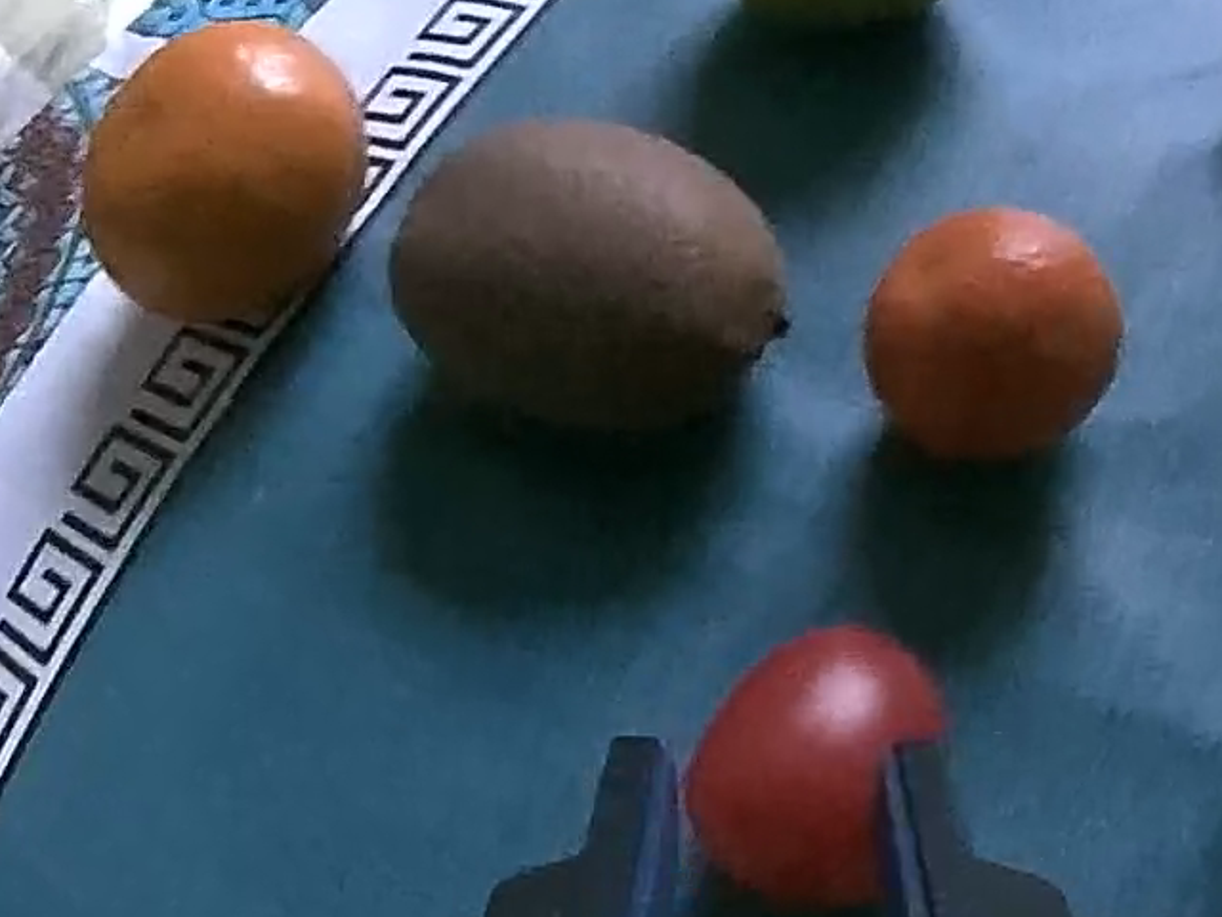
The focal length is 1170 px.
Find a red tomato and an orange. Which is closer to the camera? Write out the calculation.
Red tomato: at (787, 759), depth ≈ 12.3 cm
Orange: at (990, 319), depth ≈ 14.9 cm
Comparison: 12.3 < 14.9
Closer to the camera: red tomato
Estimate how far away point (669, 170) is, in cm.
16.8
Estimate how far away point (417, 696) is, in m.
0.168
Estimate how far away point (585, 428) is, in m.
0.186
